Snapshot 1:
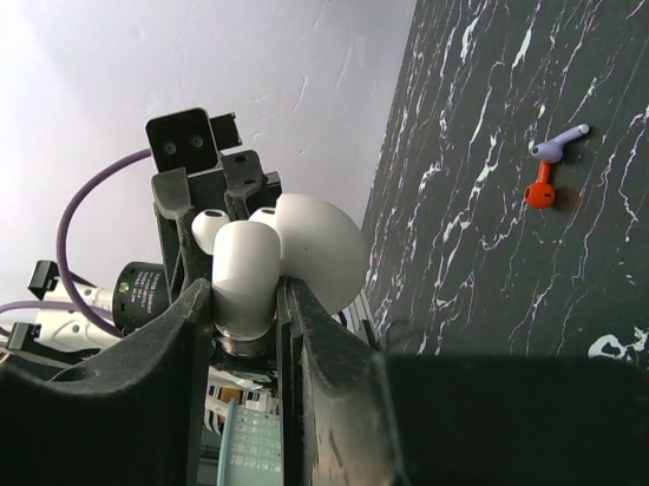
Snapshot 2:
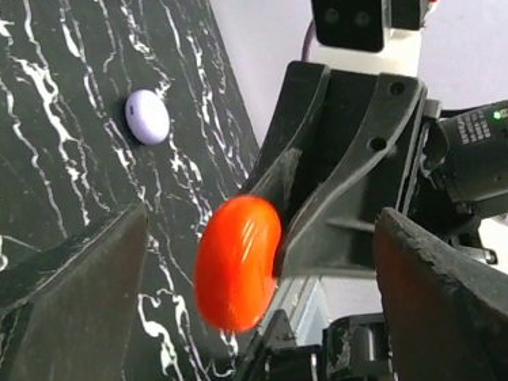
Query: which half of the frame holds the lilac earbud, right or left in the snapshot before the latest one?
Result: right
